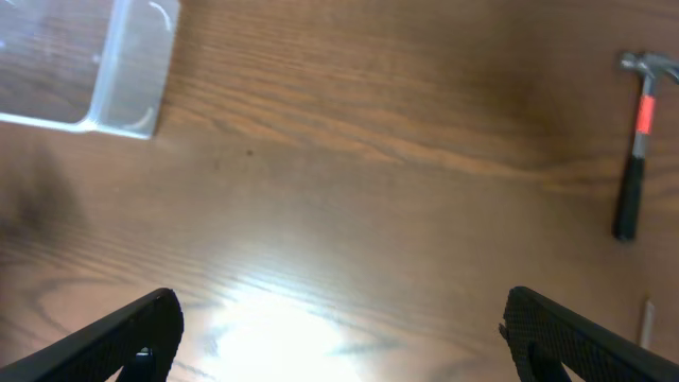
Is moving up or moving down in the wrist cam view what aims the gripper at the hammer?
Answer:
Up.
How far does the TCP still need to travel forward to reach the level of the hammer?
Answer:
28.7 centimetres.
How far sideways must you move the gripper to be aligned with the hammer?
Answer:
Right by 30.6 centimetres.
